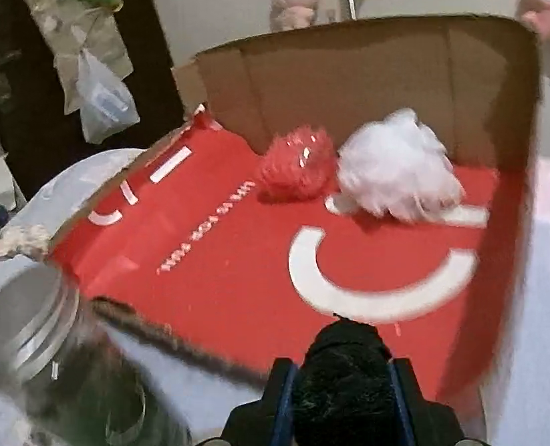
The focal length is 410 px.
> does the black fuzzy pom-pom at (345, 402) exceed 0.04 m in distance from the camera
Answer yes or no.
yes
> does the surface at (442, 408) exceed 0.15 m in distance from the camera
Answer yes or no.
no
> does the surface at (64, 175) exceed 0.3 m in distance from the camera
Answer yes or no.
yes
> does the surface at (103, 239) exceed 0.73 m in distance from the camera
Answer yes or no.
no
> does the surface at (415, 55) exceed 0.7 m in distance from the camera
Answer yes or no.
no
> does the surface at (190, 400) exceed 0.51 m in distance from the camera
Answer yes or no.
no
